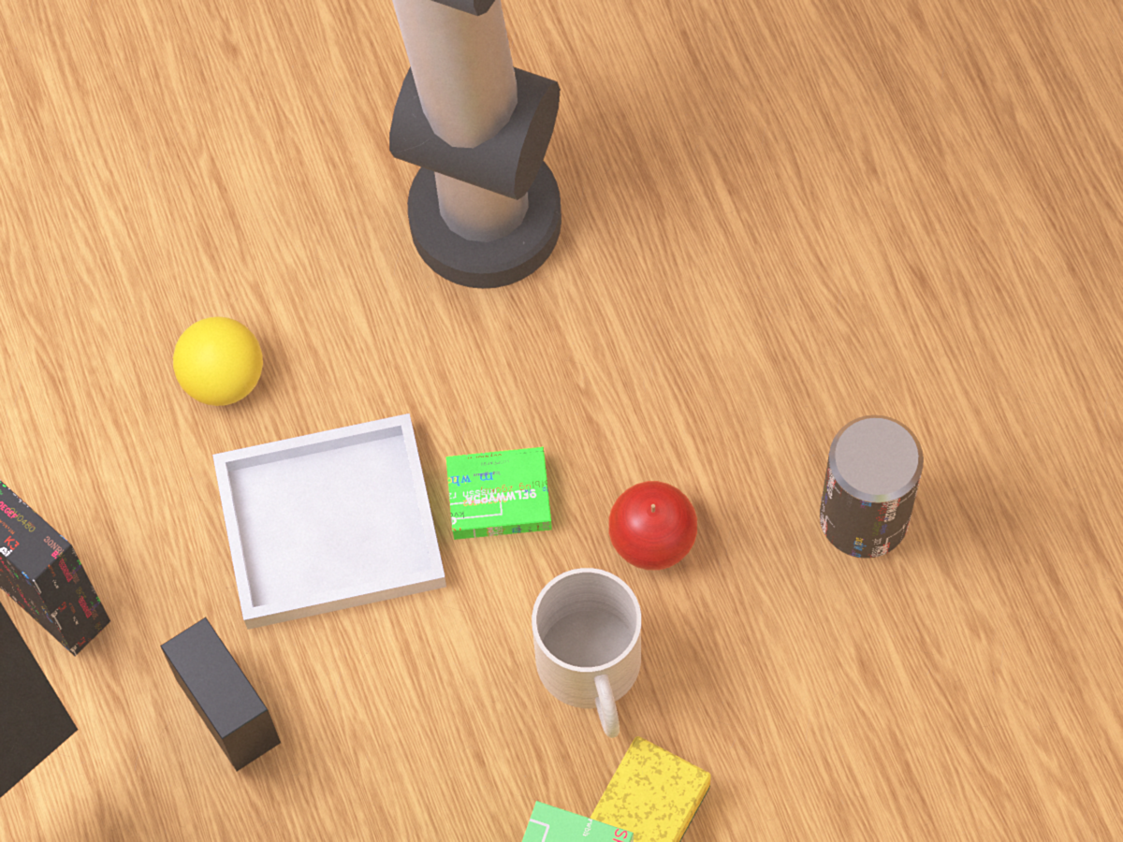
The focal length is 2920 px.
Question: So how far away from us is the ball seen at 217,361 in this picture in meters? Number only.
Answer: 2.14

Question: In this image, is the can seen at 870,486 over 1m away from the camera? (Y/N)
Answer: Y

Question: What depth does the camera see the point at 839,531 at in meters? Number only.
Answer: 2.11

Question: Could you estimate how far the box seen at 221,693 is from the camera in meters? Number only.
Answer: 2.03

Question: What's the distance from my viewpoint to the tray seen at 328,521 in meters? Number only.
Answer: 2.16

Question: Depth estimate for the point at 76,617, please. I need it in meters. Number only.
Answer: 2.08

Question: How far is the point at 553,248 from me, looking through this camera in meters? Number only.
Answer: 2.24

